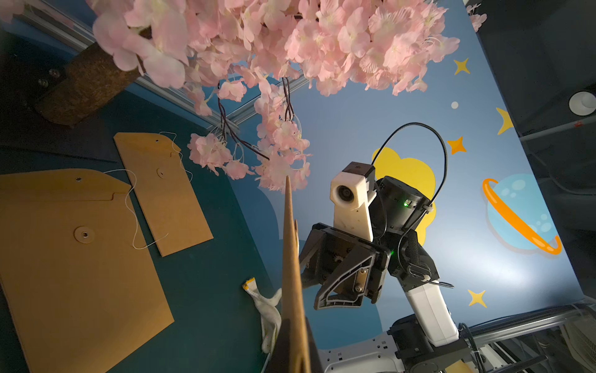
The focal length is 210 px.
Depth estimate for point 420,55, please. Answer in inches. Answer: about 10.2 in
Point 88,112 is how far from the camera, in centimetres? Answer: about 30.8 cm
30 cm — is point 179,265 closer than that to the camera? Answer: no
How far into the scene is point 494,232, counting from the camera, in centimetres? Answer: about 68.4 cm
